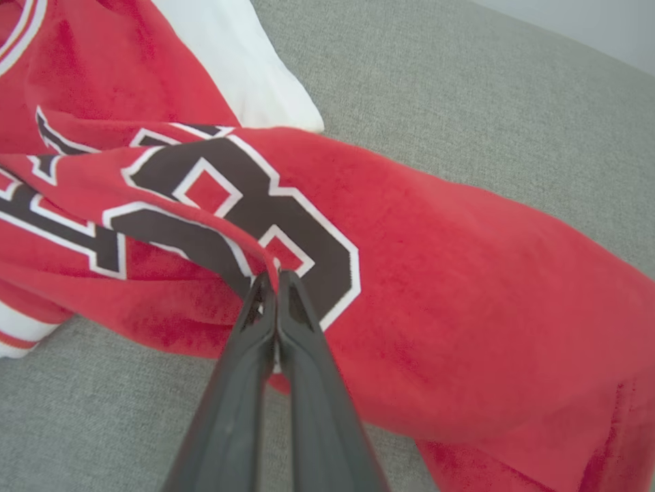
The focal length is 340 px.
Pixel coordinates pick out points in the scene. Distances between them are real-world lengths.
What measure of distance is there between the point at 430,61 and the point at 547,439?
0.229 meters

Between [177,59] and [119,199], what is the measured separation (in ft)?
0.282

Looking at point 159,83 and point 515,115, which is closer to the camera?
point 159,83

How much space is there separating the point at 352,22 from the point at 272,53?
71 millimetres

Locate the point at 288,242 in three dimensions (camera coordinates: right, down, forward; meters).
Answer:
(-0.014, -0.001, 0.119)

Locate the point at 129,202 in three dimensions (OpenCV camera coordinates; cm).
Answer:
(-6.6, -1.5, 10.6)

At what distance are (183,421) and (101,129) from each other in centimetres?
12.2

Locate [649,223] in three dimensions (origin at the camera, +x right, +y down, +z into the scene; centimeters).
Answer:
(21.0, -1.4, 23.3)

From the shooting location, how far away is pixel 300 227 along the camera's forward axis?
12.1 cm

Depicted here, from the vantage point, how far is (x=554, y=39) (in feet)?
0.989

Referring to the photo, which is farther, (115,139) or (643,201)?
(643,201)

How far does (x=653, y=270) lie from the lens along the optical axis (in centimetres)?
21.8

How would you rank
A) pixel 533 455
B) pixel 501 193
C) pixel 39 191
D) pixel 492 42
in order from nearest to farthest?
pixel 39 191
pixel 533 455
pixel 501 193
pixel 492 42

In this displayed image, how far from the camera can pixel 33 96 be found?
13.6 cm

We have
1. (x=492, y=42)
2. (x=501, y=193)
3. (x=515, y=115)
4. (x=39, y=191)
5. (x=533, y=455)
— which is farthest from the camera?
(x=492, y=42)

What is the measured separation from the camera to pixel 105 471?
0.380 ft

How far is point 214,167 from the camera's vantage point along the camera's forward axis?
0.383 feet

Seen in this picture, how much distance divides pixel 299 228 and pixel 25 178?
99 millimetres

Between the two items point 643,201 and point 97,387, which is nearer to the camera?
point 97,387

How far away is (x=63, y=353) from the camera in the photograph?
0.406ft

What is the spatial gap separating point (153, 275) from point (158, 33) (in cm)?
11.9

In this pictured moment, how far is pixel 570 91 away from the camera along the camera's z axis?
0.880 feet

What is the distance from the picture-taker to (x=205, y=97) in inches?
5.97
